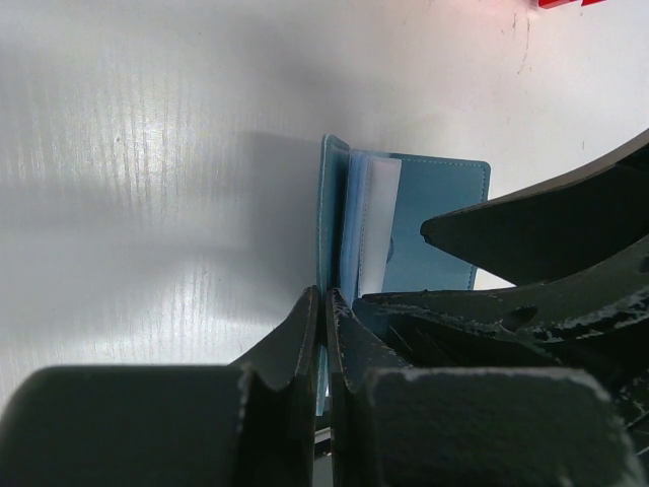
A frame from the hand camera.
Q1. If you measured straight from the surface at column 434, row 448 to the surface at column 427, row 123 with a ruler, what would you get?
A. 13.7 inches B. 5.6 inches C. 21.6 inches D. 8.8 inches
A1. D.

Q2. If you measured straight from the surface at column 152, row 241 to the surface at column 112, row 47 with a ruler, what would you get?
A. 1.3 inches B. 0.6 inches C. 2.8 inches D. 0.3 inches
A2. C.

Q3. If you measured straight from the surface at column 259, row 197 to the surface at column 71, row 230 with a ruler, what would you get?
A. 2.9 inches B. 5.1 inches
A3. A.

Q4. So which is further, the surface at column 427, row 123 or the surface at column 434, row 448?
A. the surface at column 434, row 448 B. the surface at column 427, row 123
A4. B.

